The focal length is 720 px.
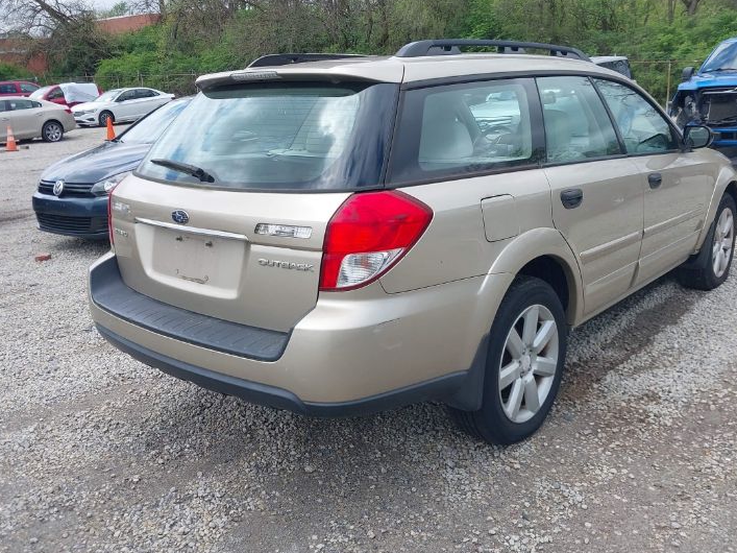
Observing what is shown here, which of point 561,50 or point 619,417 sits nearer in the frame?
point 619,417

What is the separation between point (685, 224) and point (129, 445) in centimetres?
366

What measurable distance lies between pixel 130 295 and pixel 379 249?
57.0 inches

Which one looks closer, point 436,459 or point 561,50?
point 436,459

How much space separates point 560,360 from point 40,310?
403cm

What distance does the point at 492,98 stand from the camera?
339 centimetres

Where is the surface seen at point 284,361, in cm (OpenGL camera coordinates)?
(-32, -32, -270)

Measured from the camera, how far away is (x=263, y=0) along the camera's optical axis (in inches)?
1195

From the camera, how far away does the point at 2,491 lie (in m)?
3.17

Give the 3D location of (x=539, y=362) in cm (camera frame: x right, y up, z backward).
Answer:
(82, -41, -344)

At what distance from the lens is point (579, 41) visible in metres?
25.9

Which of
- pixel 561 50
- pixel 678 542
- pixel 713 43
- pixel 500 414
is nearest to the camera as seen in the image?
pixel 678 542

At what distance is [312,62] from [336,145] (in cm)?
90

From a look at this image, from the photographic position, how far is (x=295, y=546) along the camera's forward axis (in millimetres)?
2767

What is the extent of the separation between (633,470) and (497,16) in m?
25.6

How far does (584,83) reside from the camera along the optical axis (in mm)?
4015

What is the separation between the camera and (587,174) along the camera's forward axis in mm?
3650

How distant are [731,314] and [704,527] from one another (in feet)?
8.57

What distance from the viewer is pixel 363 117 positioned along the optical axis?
288 centimetres

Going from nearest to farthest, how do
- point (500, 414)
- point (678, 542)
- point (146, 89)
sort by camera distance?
point (678, 542) < point (500, 414) < point (146, 89)

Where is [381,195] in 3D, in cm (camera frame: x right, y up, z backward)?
(5, 31, -271)

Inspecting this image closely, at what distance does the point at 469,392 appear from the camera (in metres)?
3.00

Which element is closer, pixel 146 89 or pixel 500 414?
pixel 500 414
